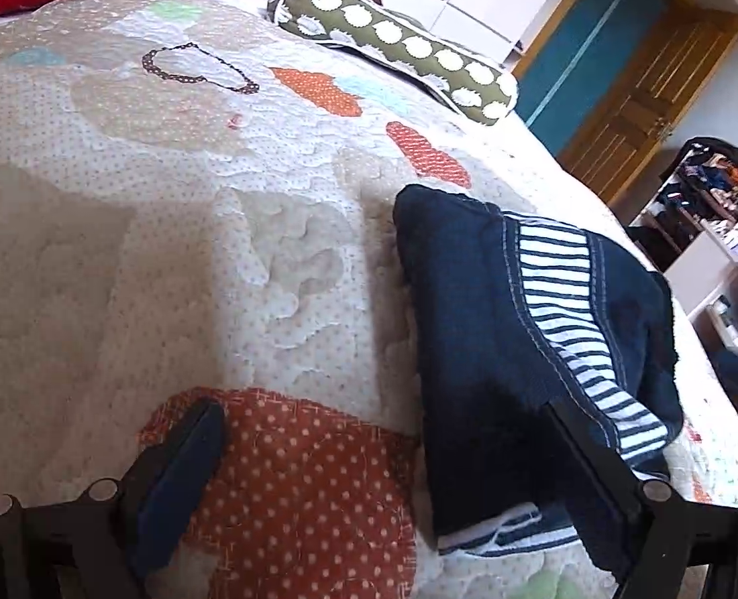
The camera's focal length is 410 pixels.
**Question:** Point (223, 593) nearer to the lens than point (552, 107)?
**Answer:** yes

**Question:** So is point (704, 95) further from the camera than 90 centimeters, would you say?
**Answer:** yes

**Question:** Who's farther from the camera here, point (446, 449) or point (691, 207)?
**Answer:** point (691, 207)

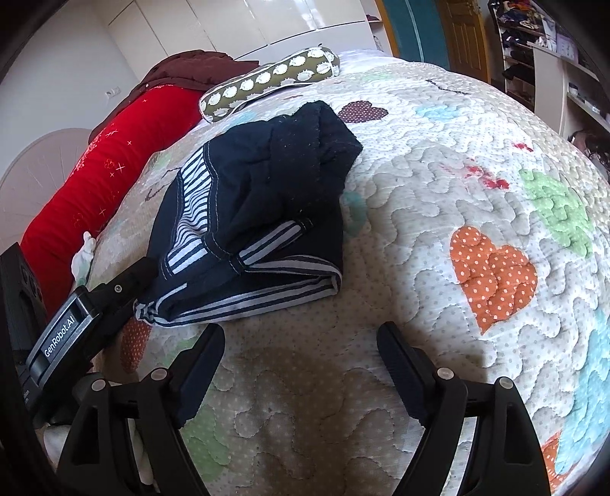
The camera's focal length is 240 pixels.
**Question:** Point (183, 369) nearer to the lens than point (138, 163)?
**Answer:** yes

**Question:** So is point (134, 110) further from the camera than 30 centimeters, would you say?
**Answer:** yes

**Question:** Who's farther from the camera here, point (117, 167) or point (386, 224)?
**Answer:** point (117, 167)

